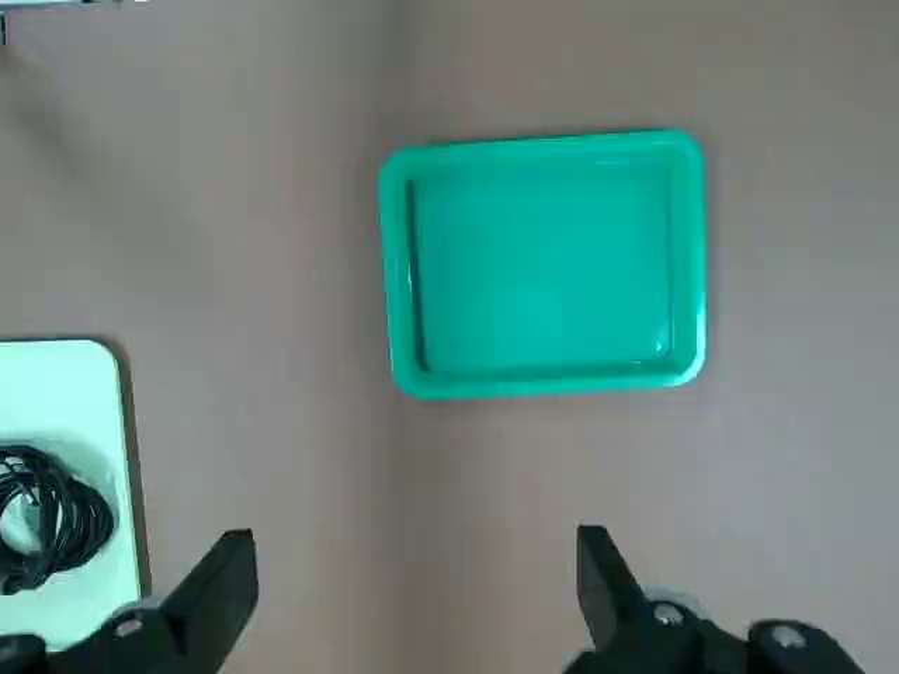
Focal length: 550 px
In camera coordinates, the pale mint-green tray at pixel (61,392) has a depth of 63.0 cm.
Width-wise, the emerald-green square plastic tray at pixel (544,259) comes in at 33.5 cm.
A straight line from the emerald-green square plastic tray at pixel (544,259) to the pale mint-green tray at pixel (61,392) would be 57.8 cm long.
Along the camera's viewing axis, the emerald-green square plastic tray at pixel (544,259) is 59.4 cm out.
